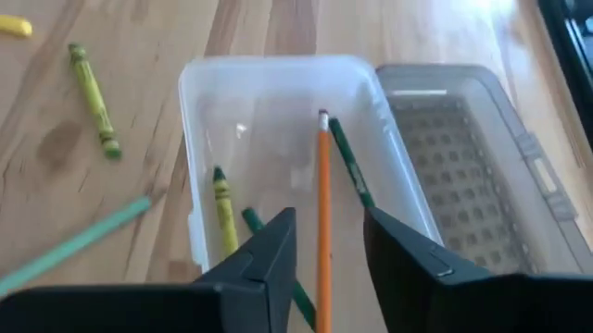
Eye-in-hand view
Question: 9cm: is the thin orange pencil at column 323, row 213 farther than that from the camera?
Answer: yes

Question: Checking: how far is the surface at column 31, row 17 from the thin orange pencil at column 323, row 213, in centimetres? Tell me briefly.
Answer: Roughly 23.4cm in a straight line.

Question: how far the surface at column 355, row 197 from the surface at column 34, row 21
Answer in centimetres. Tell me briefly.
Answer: Straight line: 24.6cm.

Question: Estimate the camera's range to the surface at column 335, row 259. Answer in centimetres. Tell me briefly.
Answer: Maybe 19.1cm.

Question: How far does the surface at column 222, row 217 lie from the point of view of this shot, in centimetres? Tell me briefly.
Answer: Looks like 18.3cm.

